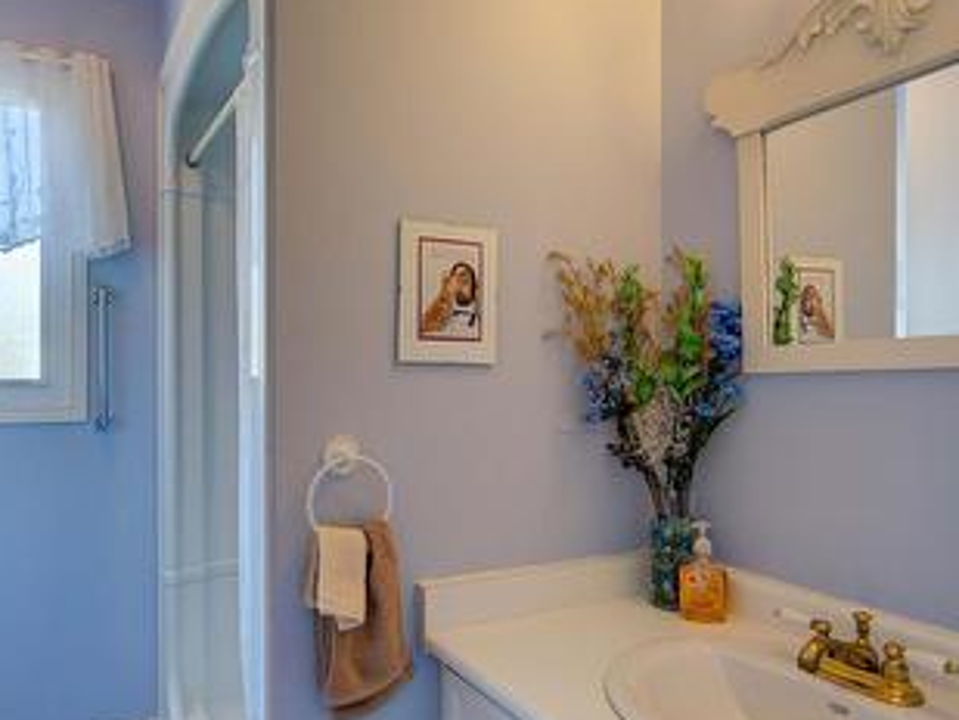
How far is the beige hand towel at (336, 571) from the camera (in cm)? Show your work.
Edge pixels: (344, 525), (340, 630)
Actual size ≈ 17.2 cm
Size in the image = √((344 - 340)² + (630 - 525)²) = 105 px
Focal length ≈ 680 px
Depth = focal length × actual size / size in the image = 680 × 17.2 / 105 = 111.4 cm
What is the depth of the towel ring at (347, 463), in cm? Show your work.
Edge pixels: (328, 438), (391, 519)
Actual size ≈ 17.8 cm
Size in the image = √((391 - 328)² + (519 - 438)²) = 103 px
Depth = focal length × actual size / size in the image = 680 × 17.8 / 103 = 117.5 cm
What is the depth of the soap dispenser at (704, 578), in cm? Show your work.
Edge pixels: (704, 521), (704, 623)
Actual size ≈ 19.1 cm
Size in the image = 623 - 521 = 102 px
Depth = focal length × actual size / size in the image = 680 × 19.1 / 102 = 127.3 cm
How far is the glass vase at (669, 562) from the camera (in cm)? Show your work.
Edge pixels: (677, 516), (656, 607)
Actual size ≈ 18.4 cm
Size in the image = √((677 - 656)² + (607 - 516)²) = 93 px
Depth = focal length × actual size / size in the image = 680 × 18.4 / 93 = 134.5 cm
